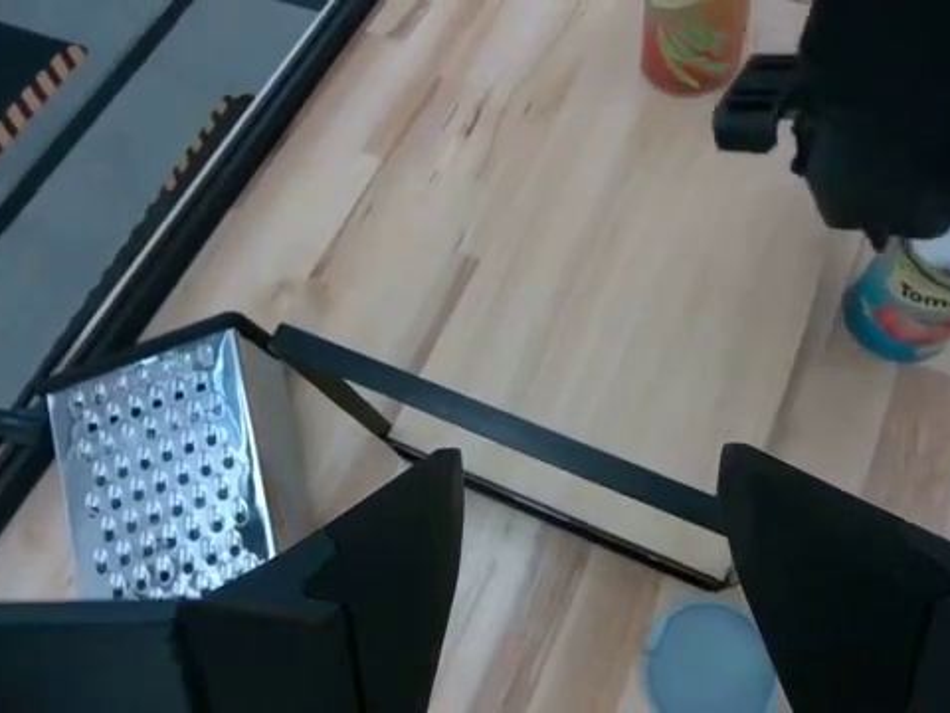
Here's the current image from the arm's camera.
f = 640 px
### Sliding the camera sideways to centre the grater, which way should it move, left or right?
Left

### To tow the grater closer to the centre of the photo, which side of it should the rope be tied to, left or right?
Right

